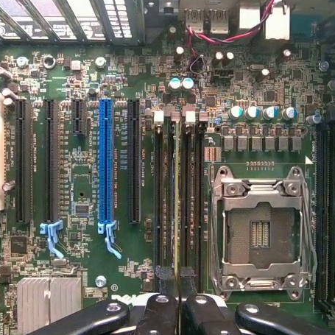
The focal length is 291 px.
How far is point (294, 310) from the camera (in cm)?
22.5
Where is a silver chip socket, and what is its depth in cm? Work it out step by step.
Pixel: (259, 232)
Opposite edges: (261, 290), (263, 178)
Apparent size = √((263 − 261)² + (290 − 178)²) = 112 px
Real size ≈ 8.5 cm
Depth = focal length × real size ÷ apparent size = 291 × 8.5 ÷ 112 = 22.1 cm
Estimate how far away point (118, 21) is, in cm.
18.4
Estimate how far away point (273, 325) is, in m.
0.08
